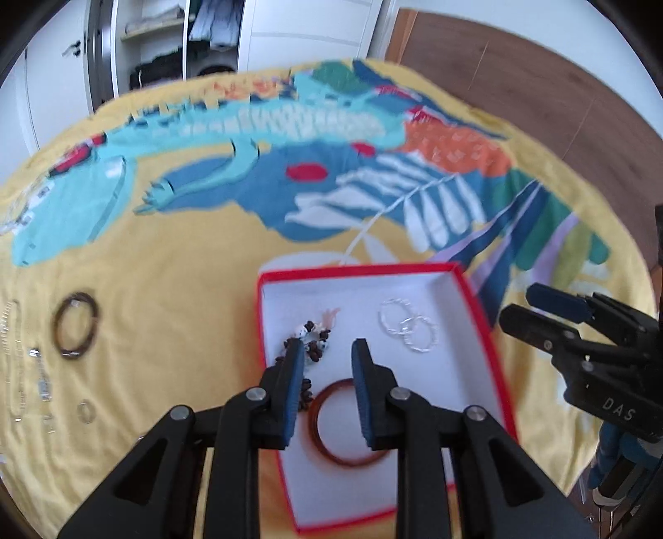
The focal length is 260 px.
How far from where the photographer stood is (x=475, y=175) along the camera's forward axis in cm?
39.0

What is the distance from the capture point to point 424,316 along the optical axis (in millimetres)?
248

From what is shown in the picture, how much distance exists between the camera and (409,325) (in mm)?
240

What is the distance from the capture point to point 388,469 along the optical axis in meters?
0.161

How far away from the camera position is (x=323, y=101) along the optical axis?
1.924 ft

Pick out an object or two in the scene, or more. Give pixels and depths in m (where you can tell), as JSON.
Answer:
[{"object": "red-rimmed box", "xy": [489, 344], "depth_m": 0.206}, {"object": "beaded bracelet", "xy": [315, 336]}, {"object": "yellow patterned bedspread", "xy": [174, 290], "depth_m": 0.213}, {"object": "dark brown bracelet", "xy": [78, 326]}, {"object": "amber bangle", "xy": [344, 456]}]

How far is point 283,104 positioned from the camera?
0.513m

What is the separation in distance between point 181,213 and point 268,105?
412 mm

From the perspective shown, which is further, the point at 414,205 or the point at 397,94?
the point at 397,94

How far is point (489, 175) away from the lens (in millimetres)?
380

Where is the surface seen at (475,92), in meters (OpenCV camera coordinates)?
(0.551, -0.703, 0.639)

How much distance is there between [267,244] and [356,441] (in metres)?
0.205

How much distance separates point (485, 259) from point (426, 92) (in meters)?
0.615

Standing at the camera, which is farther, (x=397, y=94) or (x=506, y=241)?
(x=397, y=94)

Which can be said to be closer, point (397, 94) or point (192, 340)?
point (192, 340)

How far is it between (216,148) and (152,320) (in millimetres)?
306

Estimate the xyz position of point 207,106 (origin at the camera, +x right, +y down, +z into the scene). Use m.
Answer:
(-0.306, -0.440, 0.484)

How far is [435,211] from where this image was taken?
345 mm
